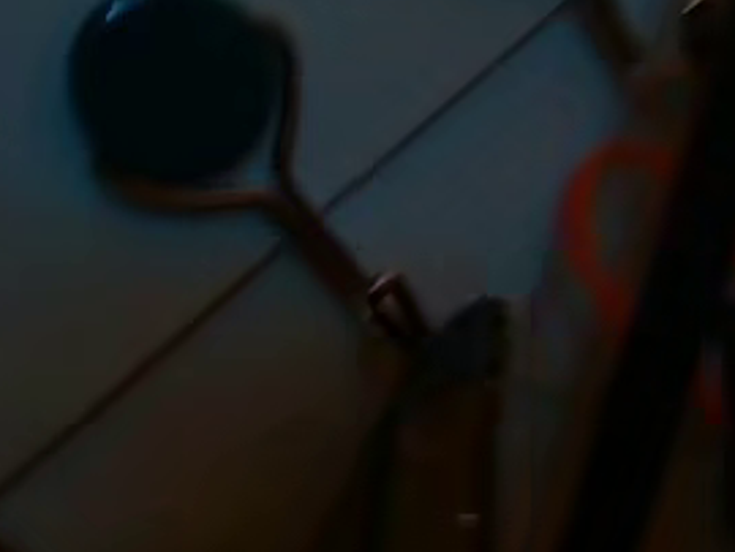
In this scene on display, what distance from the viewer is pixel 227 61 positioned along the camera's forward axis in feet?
0.35

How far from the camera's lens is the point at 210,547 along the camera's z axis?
111mm

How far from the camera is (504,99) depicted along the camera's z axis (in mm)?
117

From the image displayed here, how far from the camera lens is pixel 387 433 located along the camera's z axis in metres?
0.09

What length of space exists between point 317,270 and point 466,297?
0.02m

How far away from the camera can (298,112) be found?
0.11 m

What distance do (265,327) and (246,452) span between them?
0.01 metres

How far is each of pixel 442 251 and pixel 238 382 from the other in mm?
25

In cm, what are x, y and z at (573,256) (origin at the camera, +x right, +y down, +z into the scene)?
(2.2, -0.2, 11.6)

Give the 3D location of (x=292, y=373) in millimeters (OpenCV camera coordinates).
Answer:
(-7, 10, 113)

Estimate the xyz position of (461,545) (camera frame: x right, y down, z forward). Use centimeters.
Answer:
(0.6, 1.8, 7.5)

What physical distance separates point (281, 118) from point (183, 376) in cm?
2.7

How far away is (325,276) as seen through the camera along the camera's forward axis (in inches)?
4.46

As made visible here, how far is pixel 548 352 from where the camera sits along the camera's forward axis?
0.11 metres

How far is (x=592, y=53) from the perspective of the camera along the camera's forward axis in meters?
0.12

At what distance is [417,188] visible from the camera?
0.12 m

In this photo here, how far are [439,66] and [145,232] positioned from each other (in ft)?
0.11
